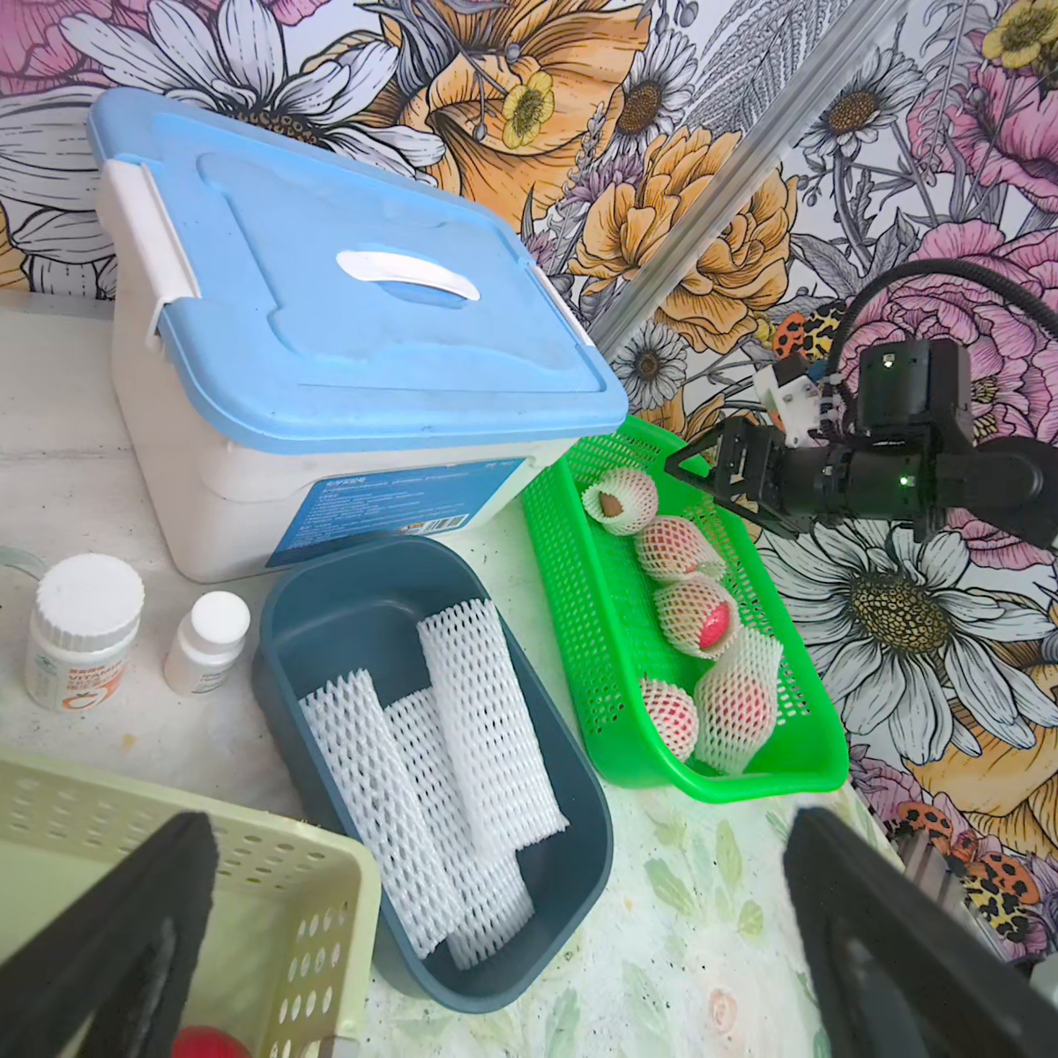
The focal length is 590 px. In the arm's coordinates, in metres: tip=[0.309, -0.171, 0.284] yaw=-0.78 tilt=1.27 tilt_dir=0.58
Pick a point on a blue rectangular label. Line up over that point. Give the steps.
Blue rectangular label: at (376, 512)
Where the gripper would land: (169, 1005)
Offset right in the picture ≈ 0.032 m
Offset up in the picture ≈ 0.249 m
Picture right, in the arm's axes = (cos(yaw), sin(yaw)) = (cos(-0.78), sin(-0.78)) = (0.711, -0.703)
Picture up, in the arm's axes = (-sin(yaw), cos(yaw)) = (0.703, 0.711)
Move = offset right × picture right + offset up × picture up = 0.032 × (0.711, -0.703) + 0.249 × (0.703, 0.711) = (0.198, 0.155) m
Target = tip + move = (0.309, -0.171) + (0.198, 0.155) = (0.507, -0.016) m
Length of the move = √(0.198² + 0.155²) = 0.251 m
Lined up before moving (within 0.02 m)? 0.251 ≥ 0.02, so no
